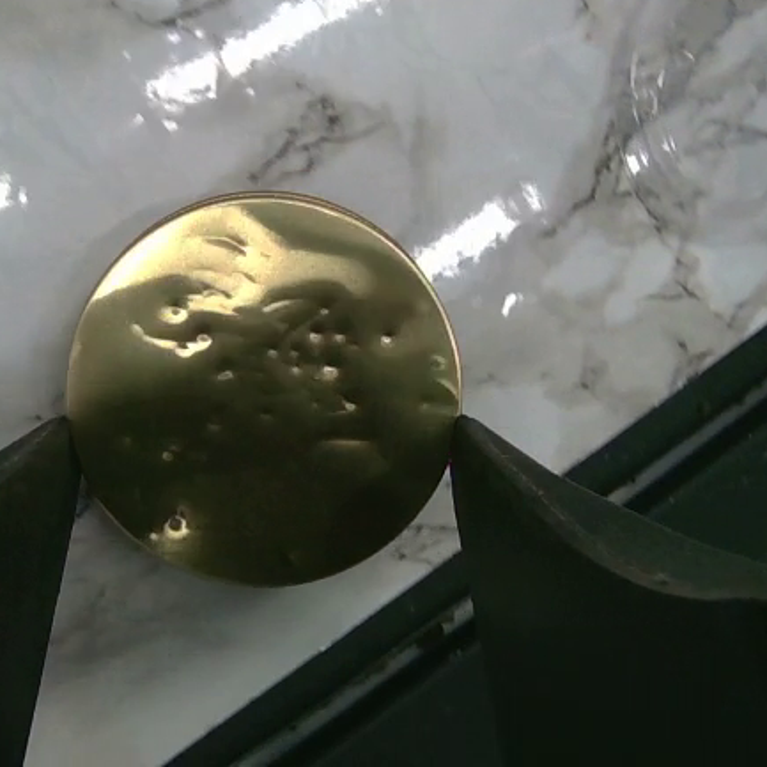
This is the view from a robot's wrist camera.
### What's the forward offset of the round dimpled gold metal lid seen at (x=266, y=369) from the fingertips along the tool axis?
0.007 meters

